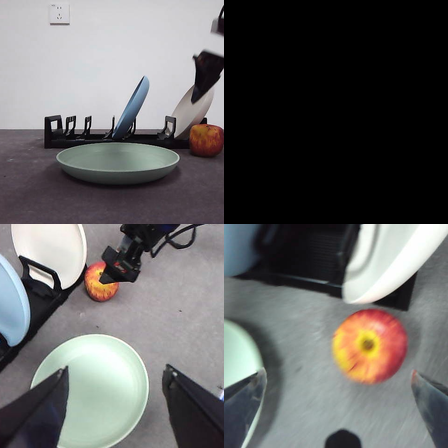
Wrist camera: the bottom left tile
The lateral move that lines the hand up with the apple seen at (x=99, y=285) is 3 centimetres to the left.
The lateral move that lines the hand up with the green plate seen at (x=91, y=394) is 4 centimetres to the left.
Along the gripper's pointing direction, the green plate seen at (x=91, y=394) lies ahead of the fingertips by 30 centimetres.
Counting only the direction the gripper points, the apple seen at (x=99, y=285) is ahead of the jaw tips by 42 centimetres.
